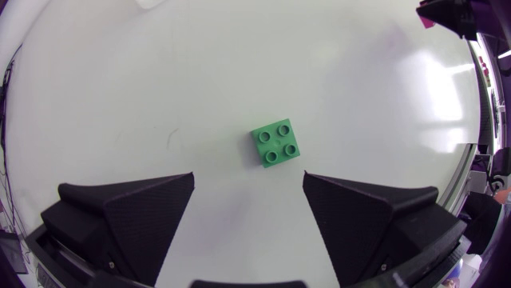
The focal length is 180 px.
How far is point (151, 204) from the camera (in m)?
0.06
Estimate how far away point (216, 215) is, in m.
0.15
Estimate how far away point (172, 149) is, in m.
0.15
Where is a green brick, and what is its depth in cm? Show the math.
Location: (274, 136)
Opposite edges: (257, 149), (294, 137)
Apparent size = √((294 − 257)² + (149 − 137)²) = 39 px
Physical size ≈ 3.0 cm
Depth = focal length × physical size / apparent size = 180 × 3.0 / 39 = 13.8 cm
